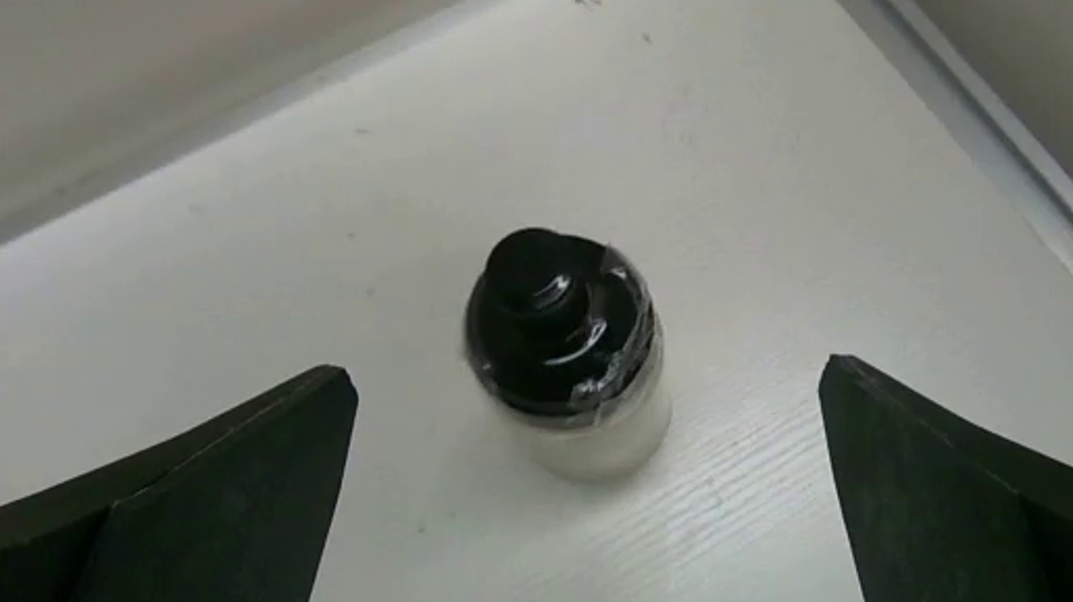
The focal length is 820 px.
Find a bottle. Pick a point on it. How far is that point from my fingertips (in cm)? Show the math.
Where the fingertips would meet: pixel (584, 380), depth: about 14.9 cm
Bottle: pixel (563, 338), depth: about 23.2 cm
Ahead = object depth - fingertip depth = 23.2 - 14.9 = 8.3 cm
Right of the fingertips: about -0.9 cm
Down from the fingertips: about -0.1 cm
Total distance = sqrt(ahead^2 + right^2 + down^2) = sqrt(8.3^2 + (-0.9)^2 + (-0.1)^2) = 8.3 cm
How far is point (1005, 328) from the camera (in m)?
0.345
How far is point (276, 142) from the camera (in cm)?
41.5
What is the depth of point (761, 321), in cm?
35.5
